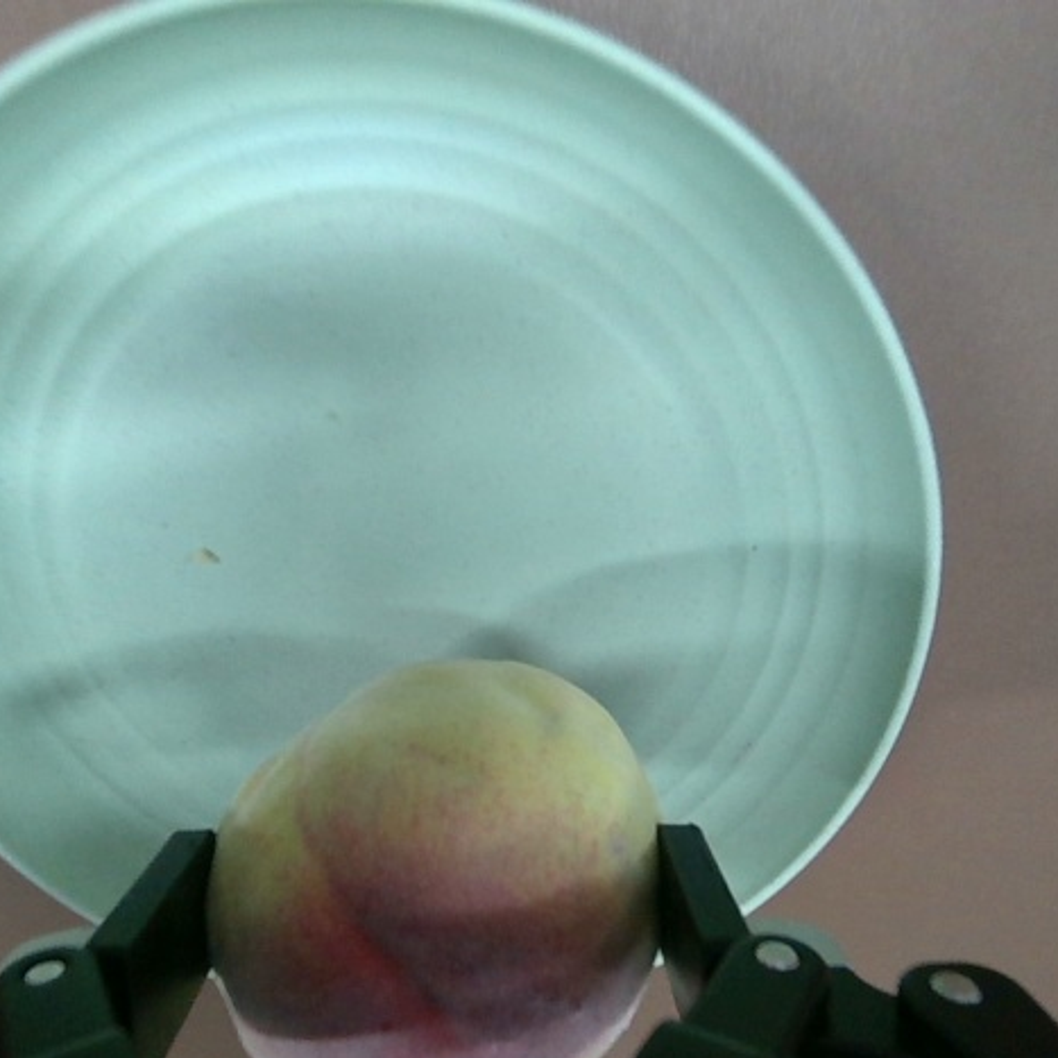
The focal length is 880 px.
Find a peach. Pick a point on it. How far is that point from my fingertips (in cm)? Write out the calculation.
Where the fingertips would meet: at (439, 866), depth ≈ 16.4 cm
Peach: at (433, 893), depth ≈ 12.7 cm
Ahead = object depth - fingertip depth = 12.7 - 16.4 = -3.7 cm
Right of the fingertips ≈ 0.2 cm
Down from the fingertips ≈ -0.9 cm
Straight-line distance = sqrt(ahead^2 + right^2 + down^2) = sqrt((-3.7)^2 + 0.2^2 + (-0.9)^2) = 3.8 cm
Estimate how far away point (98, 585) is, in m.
0.193
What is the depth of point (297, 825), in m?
0.135
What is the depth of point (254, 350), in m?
0.171
